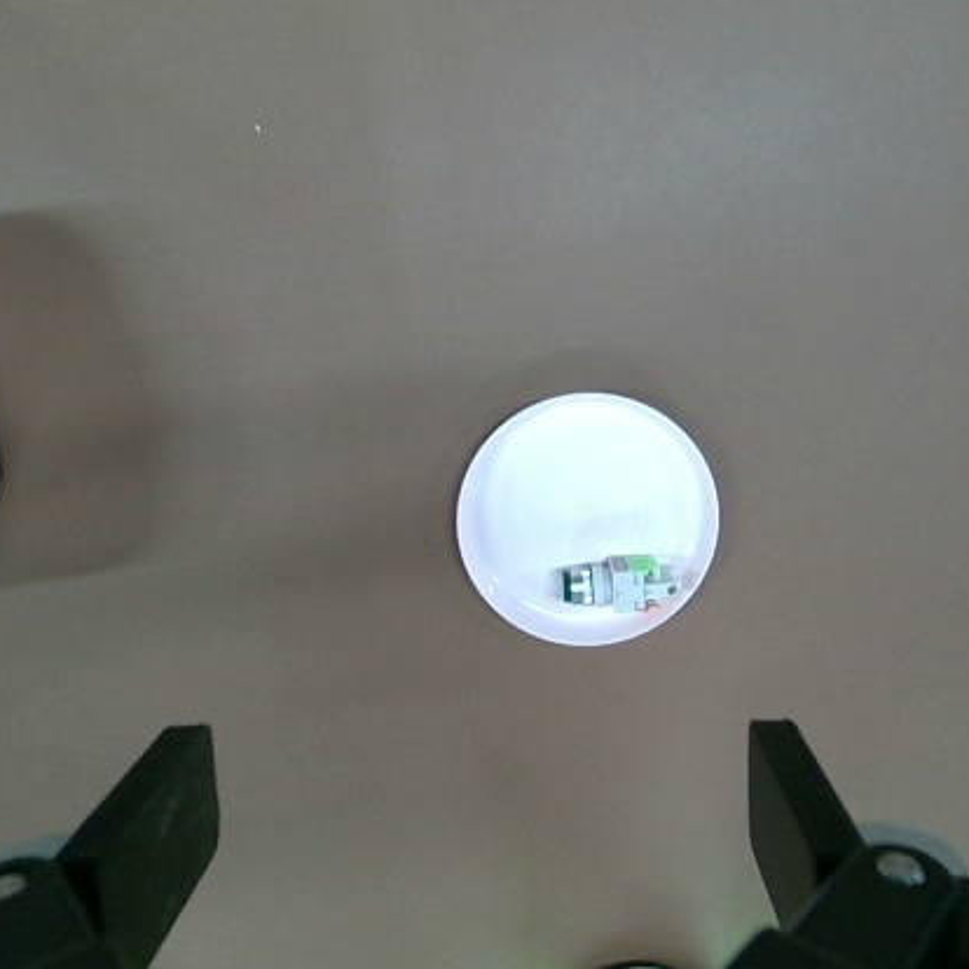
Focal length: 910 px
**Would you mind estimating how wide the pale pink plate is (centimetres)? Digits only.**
18.6

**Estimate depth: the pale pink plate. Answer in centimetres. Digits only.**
64.4

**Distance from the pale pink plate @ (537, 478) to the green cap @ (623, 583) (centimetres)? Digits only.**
9.7

